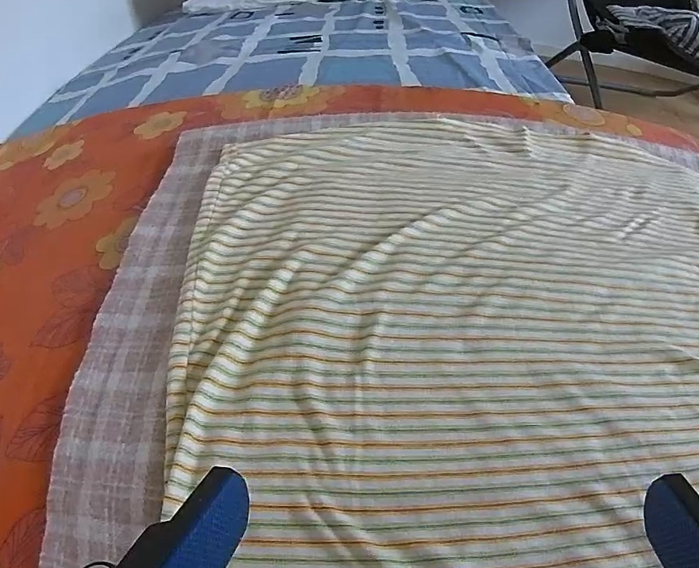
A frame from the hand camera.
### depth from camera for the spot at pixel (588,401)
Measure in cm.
26 cm

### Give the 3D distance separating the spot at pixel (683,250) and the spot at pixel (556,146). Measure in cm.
18 cm

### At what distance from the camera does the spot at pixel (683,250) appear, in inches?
14 in

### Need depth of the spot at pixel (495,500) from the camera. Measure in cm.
22 cm

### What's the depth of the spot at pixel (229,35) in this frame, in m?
0.93 m

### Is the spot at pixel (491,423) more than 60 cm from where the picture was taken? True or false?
false

